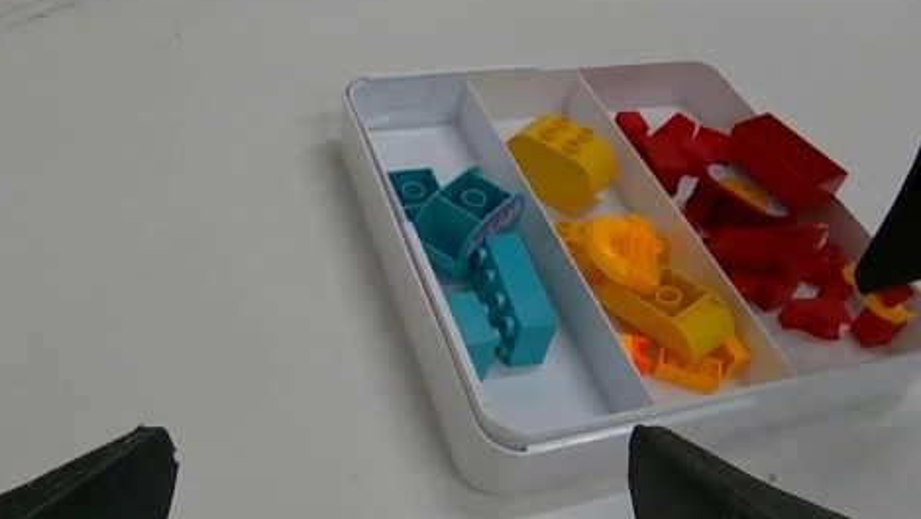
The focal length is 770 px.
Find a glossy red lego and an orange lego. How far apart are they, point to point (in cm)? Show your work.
Glossy red lego: at (766, 150), depth ≈ 44.3 cm
Orange lego: at (702, 376), depth ≈ 38.6 cm
Gap in the image plane ≈ 14.3 cm
Depth gap = 44.3 - 38.6 = 5.7 cm
Distance = √(gap in the image plane² + depth gap²) = √(14.3² + 5.7²) = 15.4 cm
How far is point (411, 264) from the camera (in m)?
0.376
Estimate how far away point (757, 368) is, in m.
0.390
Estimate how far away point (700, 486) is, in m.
0.112
